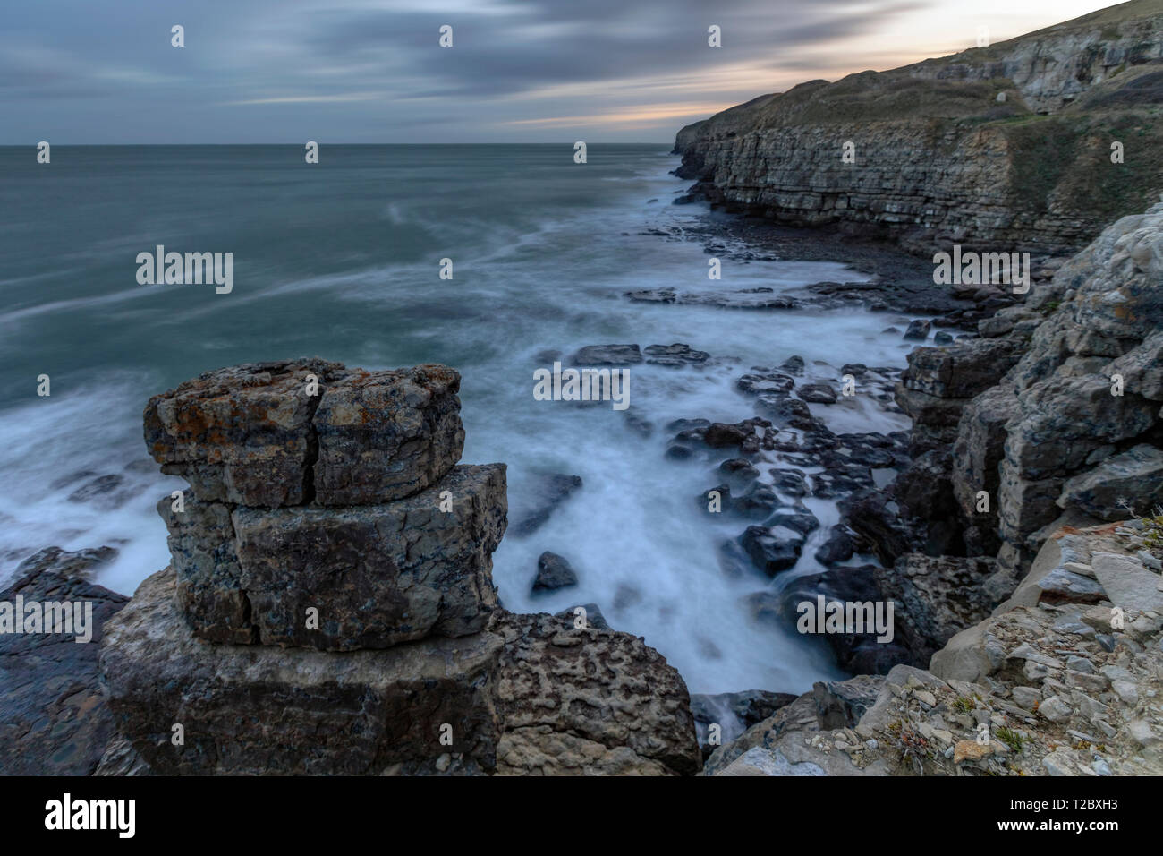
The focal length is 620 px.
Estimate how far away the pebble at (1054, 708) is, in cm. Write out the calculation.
Edge pixels: (1043, 700), (1067, 720)
Actual span ≈ 17.9 cm
Span in pixels = √((1067 − 1043)² + (720 − 700)²) = 31 px
Distance = focal length × actual span / span in pixels = 620 × 17.9 / 31 = 358.0 cm
